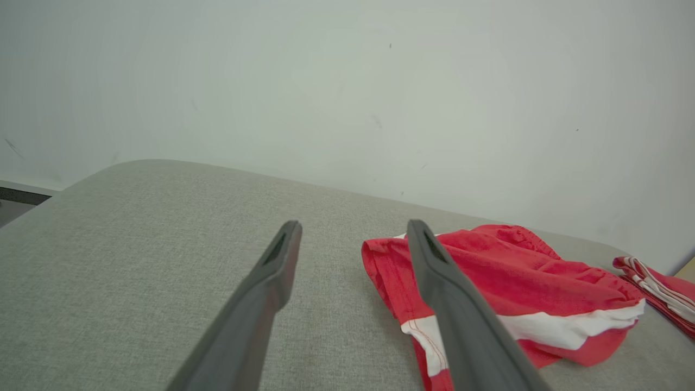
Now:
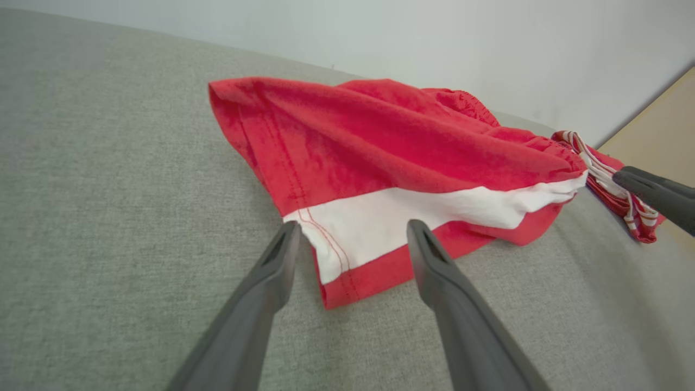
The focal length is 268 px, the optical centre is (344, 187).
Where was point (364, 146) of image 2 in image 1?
hidden
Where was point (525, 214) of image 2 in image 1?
[587, 337]
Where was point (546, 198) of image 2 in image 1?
[605, 324]
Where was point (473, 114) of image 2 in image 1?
[531, 246]
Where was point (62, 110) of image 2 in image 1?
[259, 241]
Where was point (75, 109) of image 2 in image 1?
[266, 241]
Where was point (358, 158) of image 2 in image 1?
hidden
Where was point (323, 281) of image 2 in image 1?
[430, 374]
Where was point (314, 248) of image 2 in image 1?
[423, 349]
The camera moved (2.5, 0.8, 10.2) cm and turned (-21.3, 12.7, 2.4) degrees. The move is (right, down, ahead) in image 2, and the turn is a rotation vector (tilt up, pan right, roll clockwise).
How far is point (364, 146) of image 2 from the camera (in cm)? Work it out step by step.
In image 1: hidden, so can't triangulate
Estimated depth ≈ 13.9 cm
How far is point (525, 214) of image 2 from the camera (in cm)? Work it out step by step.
In image 1: (587, 337)
Lens distortion: too large to triangulate
Estimated depth ≈ 19.7 cm
